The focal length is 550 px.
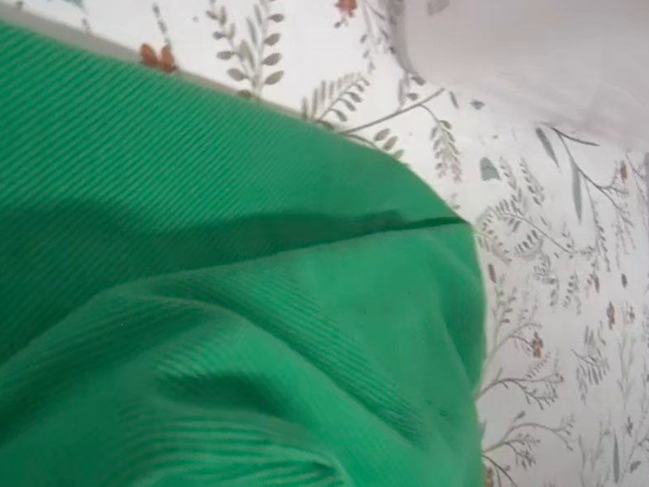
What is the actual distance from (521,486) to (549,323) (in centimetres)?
9.2

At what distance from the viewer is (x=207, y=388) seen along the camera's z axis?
0.105m

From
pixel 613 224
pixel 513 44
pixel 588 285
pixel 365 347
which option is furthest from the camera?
pixel 613 224

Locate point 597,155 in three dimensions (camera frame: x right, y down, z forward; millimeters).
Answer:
(166, -49, 476)

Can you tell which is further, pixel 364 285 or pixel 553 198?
pixel 553 198

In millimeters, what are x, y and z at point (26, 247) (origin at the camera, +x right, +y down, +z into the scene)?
(-62, -1, 107)

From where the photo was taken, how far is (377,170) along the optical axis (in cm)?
20.8

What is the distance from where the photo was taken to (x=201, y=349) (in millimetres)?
105

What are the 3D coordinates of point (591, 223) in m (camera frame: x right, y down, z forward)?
(0.159, -0.007, 0.458)

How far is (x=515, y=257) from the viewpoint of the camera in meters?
0.355

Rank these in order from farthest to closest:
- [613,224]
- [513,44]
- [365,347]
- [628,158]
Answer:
[628,158] → [613,224] → [513,44] → [365,347]

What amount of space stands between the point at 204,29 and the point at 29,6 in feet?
0.199

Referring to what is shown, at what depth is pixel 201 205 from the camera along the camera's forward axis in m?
0.149

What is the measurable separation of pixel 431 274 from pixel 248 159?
0.251 ft

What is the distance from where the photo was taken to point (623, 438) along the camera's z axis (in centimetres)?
47.8

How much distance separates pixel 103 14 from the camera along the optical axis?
0.149 m

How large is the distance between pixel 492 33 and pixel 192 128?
134mm

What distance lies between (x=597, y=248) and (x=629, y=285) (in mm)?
69

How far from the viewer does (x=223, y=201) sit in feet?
0.510

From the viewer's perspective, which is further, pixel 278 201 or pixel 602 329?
pixel 602 329

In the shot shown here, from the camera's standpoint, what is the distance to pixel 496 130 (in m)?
0.349

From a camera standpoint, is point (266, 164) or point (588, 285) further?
point (588, 285)

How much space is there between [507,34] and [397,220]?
72 mm
